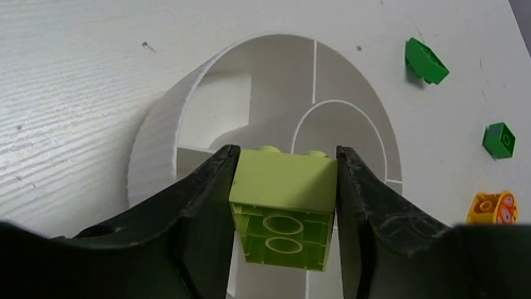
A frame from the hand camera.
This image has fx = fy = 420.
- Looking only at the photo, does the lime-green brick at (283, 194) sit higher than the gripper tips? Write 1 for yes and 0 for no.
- 0
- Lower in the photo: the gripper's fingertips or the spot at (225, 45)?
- the gripper's fingertips
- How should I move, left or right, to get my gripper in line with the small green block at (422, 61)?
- right
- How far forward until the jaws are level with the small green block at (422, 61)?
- 229 mm
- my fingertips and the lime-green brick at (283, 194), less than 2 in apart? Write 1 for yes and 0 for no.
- 1
